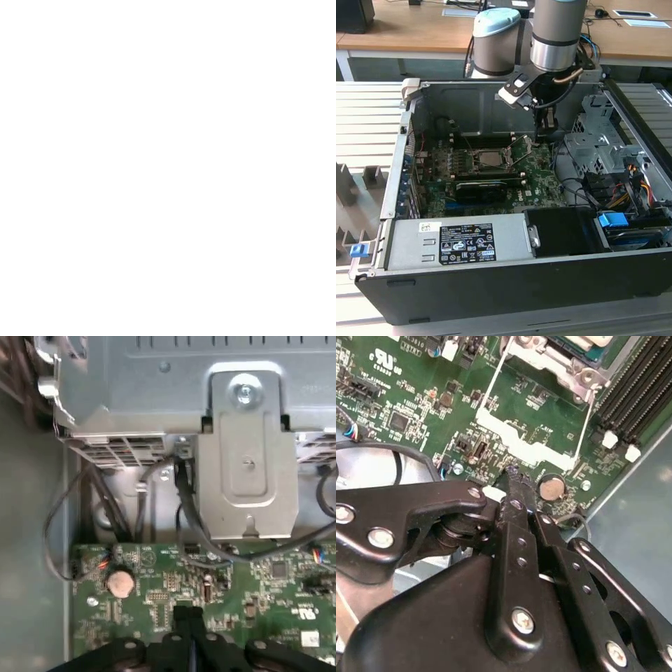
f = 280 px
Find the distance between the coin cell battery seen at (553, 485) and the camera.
About 8 inches.
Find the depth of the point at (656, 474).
I'd say 7 inches.
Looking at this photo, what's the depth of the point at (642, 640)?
That's 3 inches.
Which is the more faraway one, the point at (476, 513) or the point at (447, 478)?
The point at (447, 478), by depth.
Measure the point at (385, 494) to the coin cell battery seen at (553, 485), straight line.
That's roughly 6 inches.
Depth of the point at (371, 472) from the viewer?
The camera is 9 inches from the point at (371, 472).
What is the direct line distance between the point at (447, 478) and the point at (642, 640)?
About 7 inches, straight-line.
